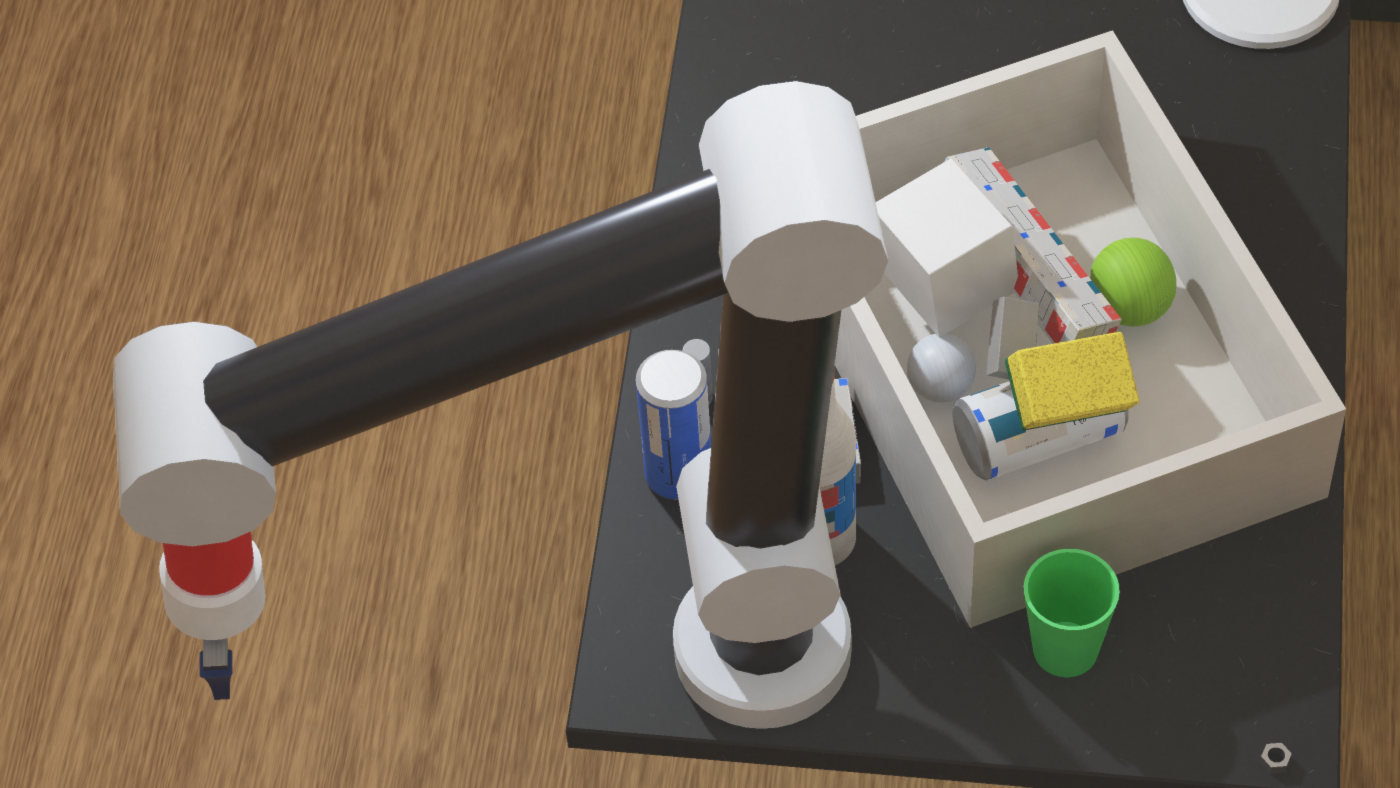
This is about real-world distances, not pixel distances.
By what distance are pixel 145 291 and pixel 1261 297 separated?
1613mm

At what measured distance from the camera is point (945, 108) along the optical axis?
2700 millimetres

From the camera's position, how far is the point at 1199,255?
8.744ft

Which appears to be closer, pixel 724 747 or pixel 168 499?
pixel 168 499

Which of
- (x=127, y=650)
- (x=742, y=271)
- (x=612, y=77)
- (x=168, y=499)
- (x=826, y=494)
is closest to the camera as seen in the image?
(x=742, y=271)

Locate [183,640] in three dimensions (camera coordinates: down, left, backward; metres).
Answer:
(0.257, 0.538, -3.537)

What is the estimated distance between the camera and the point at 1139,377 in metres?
2.674

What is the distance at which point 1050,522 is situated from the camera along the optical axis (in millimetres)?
2474

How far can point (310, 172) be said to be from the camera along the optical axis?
3886 mm

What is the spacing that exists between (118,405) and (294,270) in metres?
1.595

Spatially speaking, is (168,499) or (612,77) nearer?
(168,499)

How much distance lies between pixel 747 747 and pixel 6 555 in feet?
4.412

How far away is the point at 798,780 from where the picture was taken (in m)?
3.415

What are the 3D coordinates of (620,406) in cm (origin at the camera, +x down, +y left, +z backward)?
(1.0, 6.3, -268.2)

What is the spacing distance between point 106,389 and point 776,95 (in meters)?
1.787

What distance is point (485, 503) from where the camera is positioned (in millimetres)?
3619

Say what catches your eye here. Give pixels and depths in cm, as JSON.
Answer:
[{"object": "sponge", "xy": [1072, 380], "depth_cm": 255.4}, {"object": "box", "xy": [947, 247], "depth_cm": 258.4}]

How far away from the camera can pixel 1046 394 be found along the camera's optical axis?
254.6 cm
